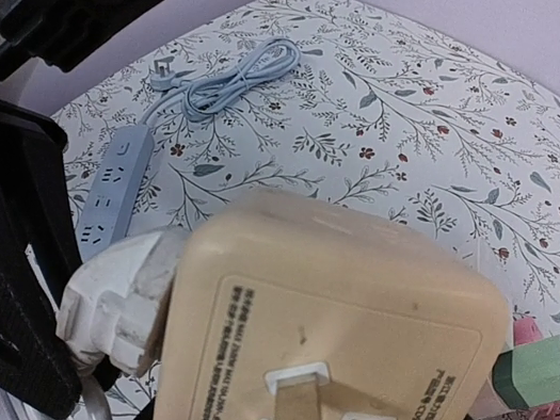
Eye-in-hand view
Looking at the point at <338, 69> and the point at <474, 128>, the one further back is the point at <338, 69>.
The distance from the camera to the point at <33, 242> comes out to 0.088 meters.
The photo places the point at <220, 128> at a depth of 0.409 meters.
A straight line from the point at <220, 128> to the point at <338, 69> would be 0.184 meters long.
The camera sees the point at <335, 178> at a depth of 0.356 meters.
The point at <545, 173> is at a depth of 0.343 meters.
